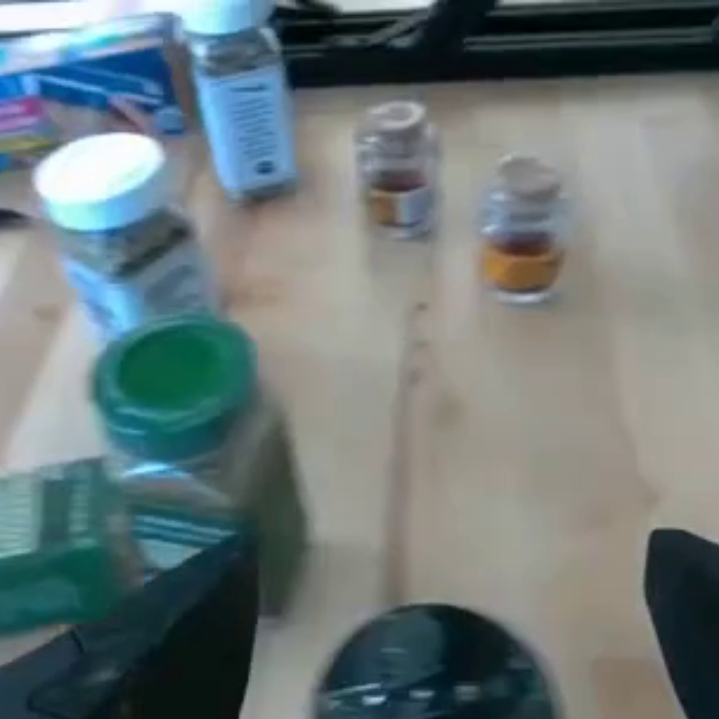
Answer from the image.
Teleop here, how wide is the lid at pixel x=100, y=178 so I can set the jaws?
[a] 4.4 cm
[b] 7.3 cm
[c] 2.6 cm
[a]
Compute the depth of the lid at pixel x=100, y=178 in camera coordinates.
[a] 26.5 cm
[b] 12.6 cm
[a]
